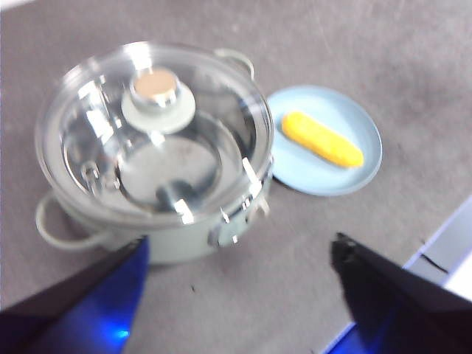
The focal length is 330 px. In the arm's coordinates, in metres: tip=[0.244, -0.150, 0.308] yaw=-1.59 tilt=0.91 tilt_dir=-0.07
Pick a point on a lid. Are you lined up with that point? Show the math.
Lid: at (222, 96)
Where the gripper would land if lowered straight down: (225, 337)
Error right in the image: about -0.013 m
Error up in the image: about 0.262 m
Image right, in the arm's axes = (cos(yaw), sin(yaw)) = (cos(-1.59), sin(-1.59)) = (-0.019, -1.000)
Image up, in the arm's axes = (-sin(yaw), cos(yaw)) = (1.000, -0.019)
Move = error right * image right + error up * image up = -0.013 * (-0.019, -1.000) + 0.262 * (1.000, -0.019) = (0.262, 0.008) m
Goal = tip + move = (0.244, -0.150) + (0.262, 0.008) = (0.506, -0.142) m
Distance to move = sqrt(0.262^2 + 0.008^2) = 0.262 m
Lined up (within 0.02 m)? 0.262 >= 0.02, so no
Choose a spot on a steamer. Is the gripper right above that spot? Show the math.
Steamer: at (178, 247)
Where the gripper would land if lowered straight down: (225, 337)
Error right in the image: about -0.052 m
Error up in the image: about 0.074 m
Image right, in the arm's axes = (cos(yaw), sin(yaw)) = (cos(-1.59), sin(-1.59)) = (-0.019, -1.000)
Image up, in the arm's axes = (-sin(yaw), cos(yaw)) = (1.000, -0.019)
Move = error right * image right + error up * image up = -0.052 * (-0.019, -1.000) + 0.074 * (1.000, -0.019) = (0.075, 0.051) m
Goal = tip + move = (0.244, -0.150) + (0.075, 0.051) = (0.319, -0.099) m
Distance to move = sqrt(0.075^2 + 0.051^2) = 0.091 m
Lined up (within 0.02 m)? 0.091 >= 0.02, so no
